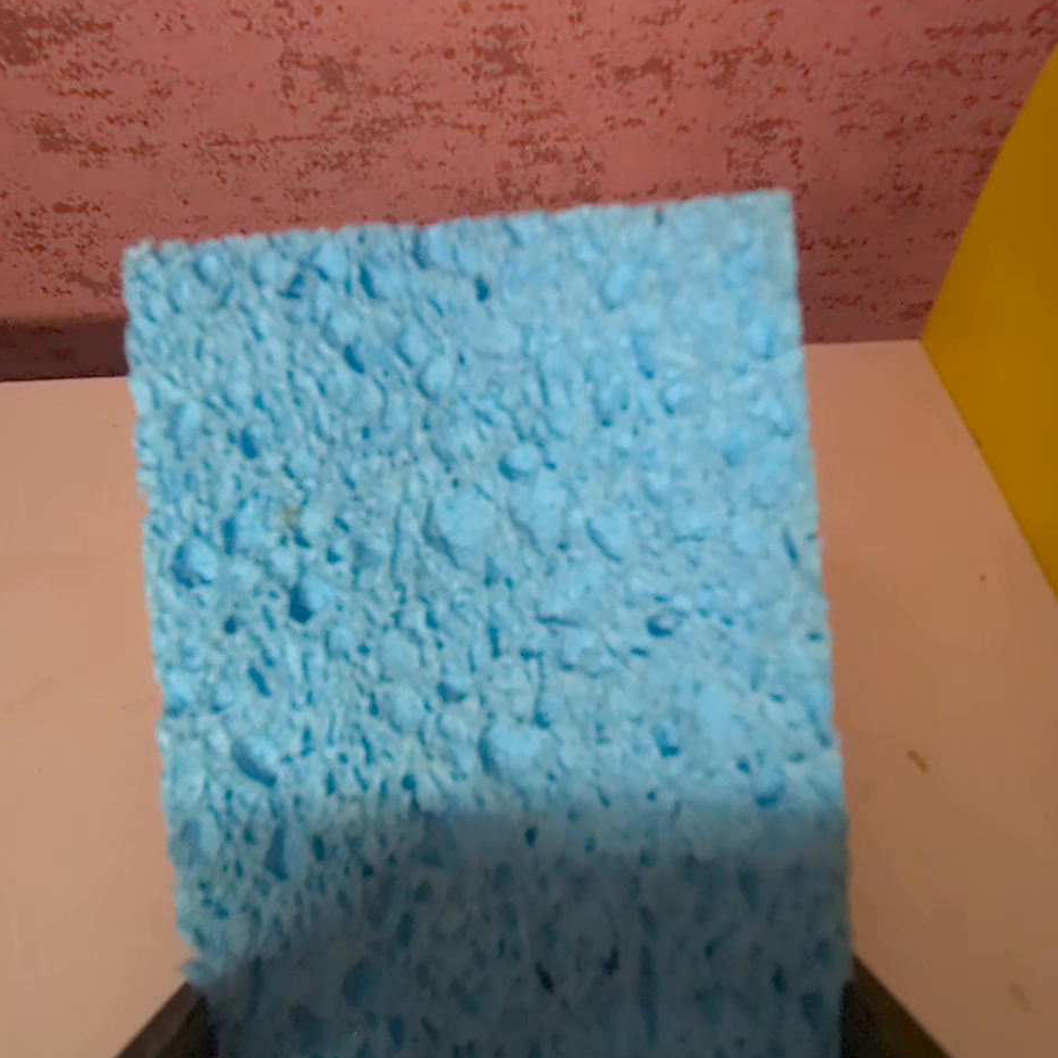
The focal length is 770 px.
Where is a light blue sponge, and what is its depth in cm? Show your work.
Pixel: (502, 762)
Endpoints: (166, 781), (830, 727)
Span in pixels = sqrt((830 - 166)^2 + (781 - 727)^2) = 666 px
True span ≈ 7.1 cm
Distance from the camera = focal length * true span / span in pixels = 770 * 7.1 / 666 = 8.2 cm
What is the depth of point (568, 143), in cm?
30.4
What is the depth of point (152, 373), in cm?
8.3
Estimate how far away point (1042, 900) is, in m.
0.12
